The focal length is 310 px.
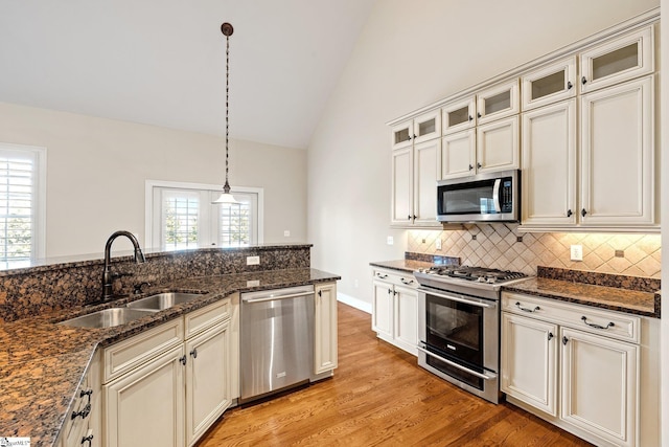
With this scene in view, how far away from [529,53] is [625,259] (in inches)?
79.3

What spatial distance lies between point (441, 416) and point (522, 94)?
2.62 metres

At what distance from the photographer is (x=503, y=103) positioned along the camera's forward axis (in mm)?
2764

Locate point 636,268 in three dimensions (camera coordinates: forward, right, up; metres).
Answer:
(2.17, 2.15, -0.32)

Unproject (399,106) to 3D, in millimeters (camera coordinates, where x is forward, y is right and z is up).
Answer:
(4328, 926, 1660)

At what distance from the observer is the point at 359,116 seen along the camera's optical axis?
5.16 metres

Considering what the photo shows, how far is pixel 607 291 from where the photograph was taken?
2162mm

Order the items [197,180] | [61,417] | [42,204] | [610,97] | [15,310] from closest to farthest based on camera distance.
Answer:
[61,417]
[15,310]
[610,97]
[42,204]
[197,180]

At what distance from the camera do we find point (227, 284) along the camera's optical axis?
2.43 metres

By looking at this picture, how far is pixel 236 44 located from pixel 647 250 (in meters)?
5.16

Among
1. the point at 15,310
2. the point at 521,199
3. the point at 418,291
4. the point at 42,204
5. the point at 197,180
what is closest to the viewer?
the point at 15,310

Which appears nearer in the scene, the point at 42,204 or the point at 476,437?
the point at 476,437

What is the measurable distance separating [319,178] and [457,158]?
3.75m

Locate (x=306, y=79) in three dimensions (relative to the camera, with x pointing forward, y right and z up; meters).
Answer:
(5.41, -0.49, 2.56)

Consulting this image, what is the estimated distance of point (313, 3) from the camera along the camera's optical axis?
437cm

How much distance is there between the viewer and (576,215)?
7.20ft

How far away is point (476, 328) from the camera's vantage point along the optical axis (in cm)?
258

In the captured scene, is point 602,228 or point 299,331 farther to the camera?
point 299,331

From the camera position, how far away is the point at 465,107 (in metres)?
2.96

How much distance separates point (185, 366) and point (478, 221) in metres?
2.55

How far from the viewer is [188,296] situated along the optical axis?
2238mm

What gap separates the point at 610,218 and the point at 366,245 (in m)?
3.20

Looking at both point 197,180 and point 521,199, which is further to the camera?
point 197,180
